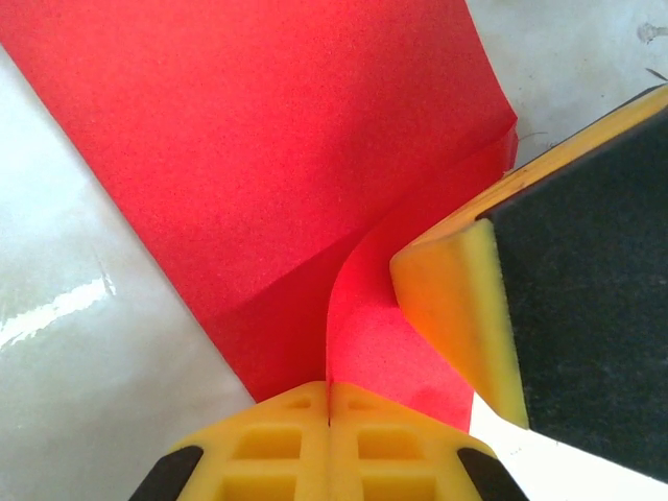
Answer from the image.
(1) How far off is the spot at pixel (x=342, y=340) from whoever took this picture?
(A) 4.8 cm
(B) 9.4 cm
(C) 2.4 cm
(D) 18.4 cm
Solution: B
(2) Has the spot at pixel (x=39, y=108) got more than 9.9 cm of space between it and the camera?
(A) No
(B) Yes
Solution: A
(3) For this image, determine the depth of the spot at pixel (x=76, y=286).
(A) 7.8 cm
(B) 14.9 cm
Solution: A
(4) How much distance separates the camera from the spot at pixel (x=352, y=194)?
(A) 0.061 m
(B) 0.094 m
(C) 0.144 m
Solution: B
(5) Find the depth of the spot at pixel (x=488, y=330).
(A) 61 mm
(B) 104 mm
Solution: A
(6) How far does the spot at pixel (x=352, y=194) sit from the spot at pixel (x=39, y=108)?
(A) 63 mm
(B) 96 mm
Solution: A
